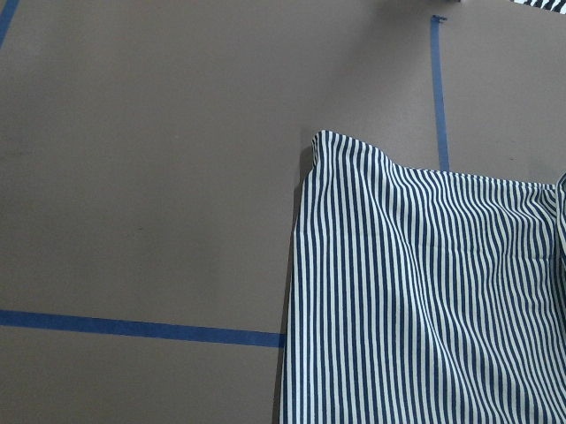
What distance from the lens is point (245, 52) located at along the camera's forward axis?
383mm

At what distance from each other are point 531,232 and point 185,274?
30.3cm

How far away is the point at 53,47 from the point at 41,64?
19 mm

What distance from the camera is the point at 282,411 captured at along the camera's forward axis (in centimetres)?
28.1

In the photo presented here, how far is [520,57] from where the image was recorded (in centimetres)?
45.3

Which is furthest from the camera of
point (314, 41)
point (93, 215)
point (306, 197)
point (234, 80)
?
point (314, 41)

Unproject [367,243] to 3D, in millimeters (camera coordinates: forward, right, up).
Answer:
(332, 68, -23)

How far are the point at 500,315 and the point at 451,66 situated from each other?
0.835 ft

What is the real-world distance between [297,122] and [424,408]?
0.251m

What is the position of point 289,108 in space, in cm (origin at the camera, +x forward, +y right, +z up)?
(37.2, 0.6, 9.6)

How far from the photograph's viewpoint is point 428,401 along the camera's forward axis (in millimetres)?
300

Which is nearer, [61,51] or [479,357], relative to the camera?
[479,357]

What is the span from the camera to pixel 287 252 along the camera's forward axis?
1.068ft

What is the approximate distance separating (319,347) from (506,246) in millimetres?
190

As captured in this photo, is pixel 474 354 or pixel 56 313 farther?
pixel 474 354

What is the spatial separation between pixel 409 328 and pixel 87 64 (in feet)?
1.112

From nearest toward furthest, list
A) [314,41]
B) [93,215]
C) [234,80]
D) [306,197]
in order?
[93,215] → [306,197] → [234,80] → [314,41]

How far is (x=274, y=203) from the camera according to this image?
0.338 meters

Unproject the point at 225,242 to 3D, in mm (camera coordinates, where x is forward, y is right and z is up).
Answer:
(318, -44, -22)

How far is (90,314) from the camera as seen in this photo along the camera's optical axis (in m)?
0.282

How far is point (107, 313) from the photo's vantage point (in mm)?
285

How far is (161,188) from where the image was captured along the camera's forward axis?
323 mm

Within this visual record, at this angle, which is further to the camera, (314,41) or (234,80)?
(314,41)
